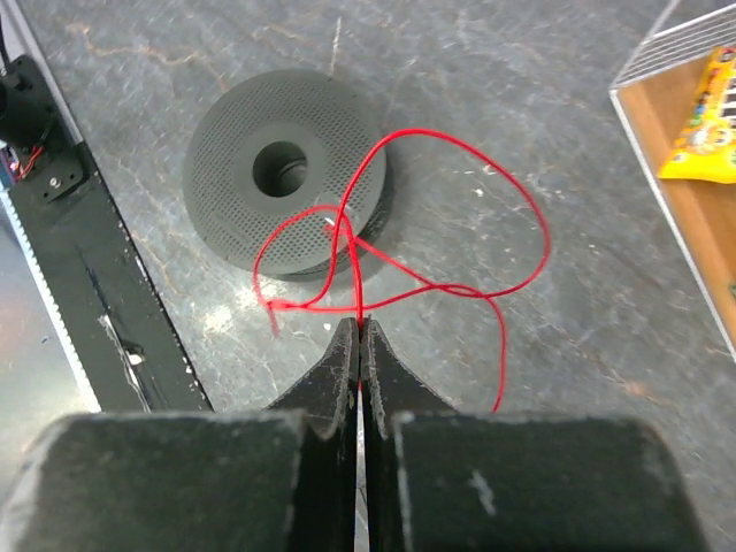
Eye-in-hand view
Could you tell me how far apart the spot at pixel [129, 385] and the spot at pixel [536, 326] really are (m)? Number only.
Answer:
0.432
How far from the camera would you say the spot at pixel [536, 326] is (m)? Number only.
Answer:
0.424
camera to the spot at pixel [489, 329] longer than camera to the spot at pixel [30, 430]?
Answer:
No.
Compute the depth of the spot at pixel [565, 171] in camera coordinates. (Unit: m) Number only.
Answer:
0.436
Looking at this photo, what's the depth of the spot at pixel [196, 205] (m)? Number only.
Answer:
0.430
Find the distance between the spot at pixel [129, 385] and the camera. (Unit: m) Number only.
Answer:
0.489
